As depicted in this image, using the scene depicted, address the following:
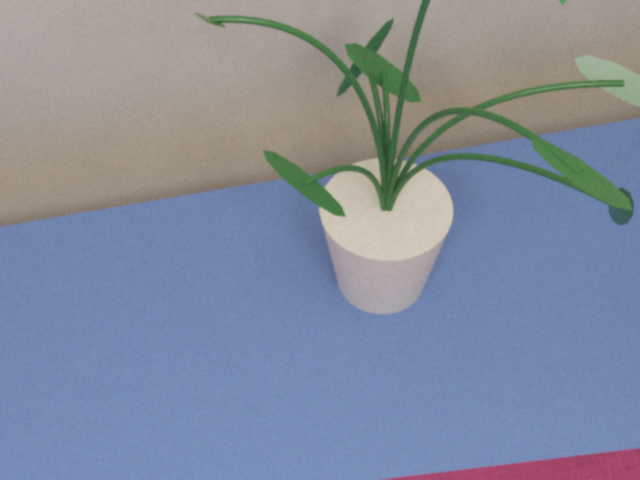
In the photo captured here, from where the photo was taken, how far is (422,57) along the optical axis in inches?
33.08

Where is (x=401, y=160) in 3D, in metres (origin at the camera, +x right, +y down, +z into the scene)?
(0.048, -0.047, 0.647)

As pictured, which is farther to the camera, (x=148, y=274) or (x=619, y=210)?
(x=148, y=274)

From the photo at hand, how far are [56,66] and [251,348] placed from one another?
0.243 meters

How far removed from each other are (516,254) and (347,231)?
0.149 m

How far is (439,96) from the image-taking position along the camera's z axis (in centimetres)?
87.8

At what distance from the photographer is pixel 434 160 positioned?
2.073ft

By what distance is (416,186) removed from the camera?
709mm

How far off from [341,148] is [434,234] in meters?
0.234

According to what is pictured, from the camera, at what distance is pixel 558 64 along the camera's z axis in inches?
34.67

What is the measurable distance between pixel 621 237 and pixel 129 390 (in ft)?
1.184

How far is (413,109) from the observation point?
2.898ft

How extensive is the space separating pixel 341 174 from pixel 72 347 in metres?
0.212

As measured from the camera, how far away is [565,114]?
93.1cm

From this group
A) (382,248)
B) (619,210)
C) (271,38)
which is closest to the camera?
(619,210)

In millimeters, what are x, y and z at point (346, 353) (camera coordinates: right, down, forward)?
(17, 75, 720)

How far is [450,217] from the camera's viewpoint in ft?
2.272

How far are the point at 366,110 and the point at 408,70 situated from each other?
0.043m

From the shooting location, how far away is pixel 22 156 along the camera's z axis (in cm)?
82.7

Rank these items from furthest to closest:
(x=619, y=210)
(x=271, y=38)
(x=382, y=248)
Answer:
(x=271, y=38), (x=382, y=248), (x=619, y=210)

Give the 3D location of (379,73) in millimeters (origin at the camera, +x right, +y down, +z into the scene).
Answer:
(37, -103, 673)

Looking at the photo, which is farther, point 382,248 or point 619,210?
point 382,248

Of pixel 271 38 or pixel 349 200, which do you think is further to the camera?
pixel 271 38
